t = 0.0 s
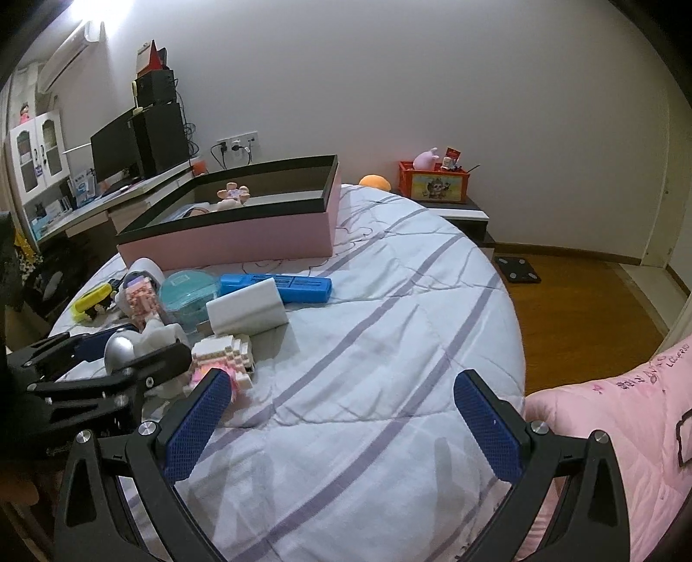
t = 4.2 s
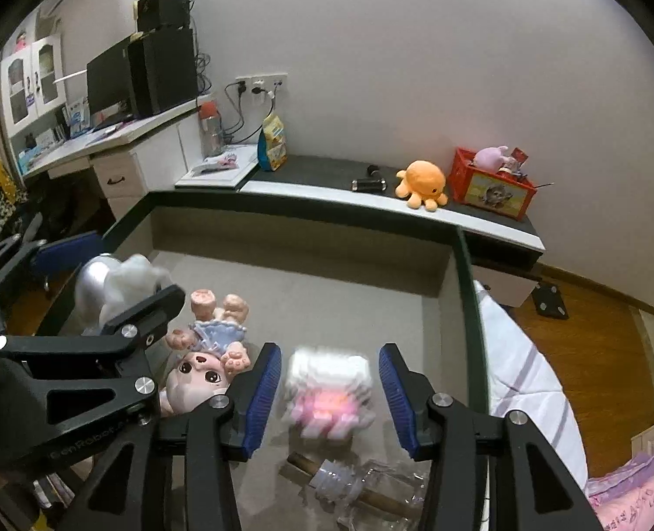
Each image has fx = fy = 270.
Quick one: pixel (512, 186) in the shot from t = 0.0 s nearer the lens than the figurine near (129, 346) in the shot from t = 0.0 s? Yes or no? no
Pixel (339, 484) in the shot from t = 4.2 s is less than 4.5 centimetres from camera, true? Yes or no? no
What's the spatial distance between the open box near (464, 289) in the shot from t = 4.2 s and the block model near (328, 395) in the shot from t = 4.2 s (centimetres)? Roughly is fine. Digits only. 10
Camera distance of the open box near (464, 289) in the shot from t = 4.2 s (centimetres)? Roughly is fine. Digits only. 15
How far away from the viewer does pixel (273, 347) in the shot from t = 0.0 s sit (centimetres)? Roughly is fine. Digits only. 17
